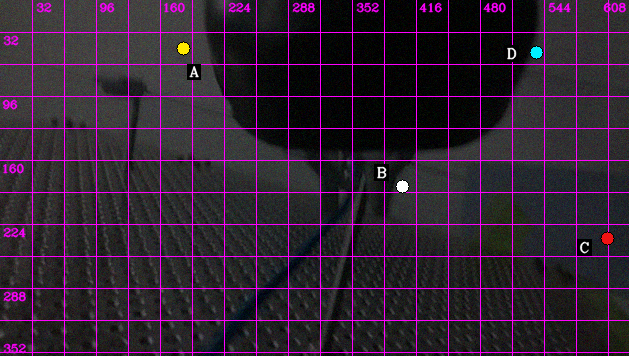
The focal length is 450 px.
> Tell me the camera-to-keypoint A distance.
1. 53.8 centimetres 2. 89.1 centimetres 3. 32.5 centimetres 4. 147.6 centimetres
4
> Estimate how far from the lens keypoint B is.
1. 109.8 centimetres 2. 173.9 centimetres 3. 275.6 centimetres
1
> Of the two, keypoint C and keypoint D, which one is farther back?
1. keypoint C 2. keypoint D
2
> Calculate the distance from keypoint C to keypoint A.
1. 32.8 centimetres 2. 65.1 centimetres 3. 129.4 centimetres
3
